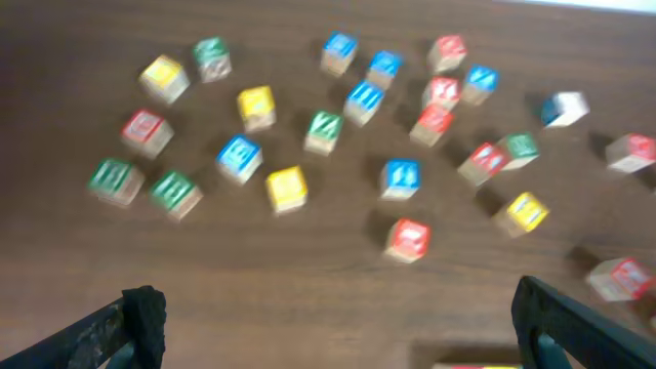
Input: Tell me whether the jaws would still fall short of the red-edged cube located at (408, 239) once pushed 40 cm along their axis.
Output: Nope
Input: left or right for the red-edged cube located at (408, 239)
Answer in a sentence.
Output: Horizontally, the red-edged cube located at (408, 239) is offset from the gripper to the right.
